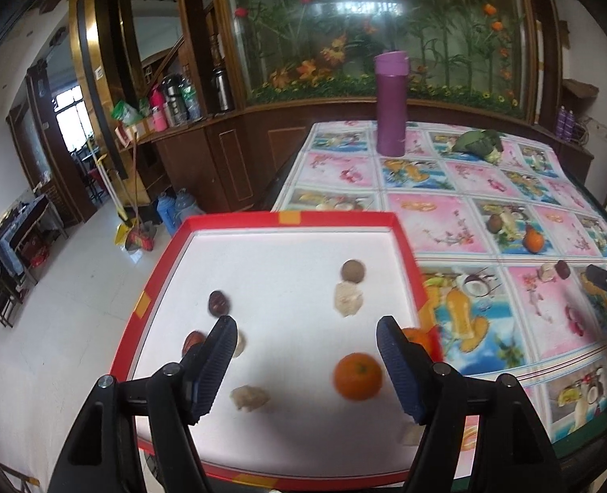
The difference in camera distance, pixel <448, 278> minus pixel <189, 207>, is -121.6cm.
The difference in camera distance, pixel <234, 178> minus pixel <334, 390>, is 135.5cm.
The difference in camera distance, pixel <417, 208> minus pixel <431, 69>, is -65.8cm.
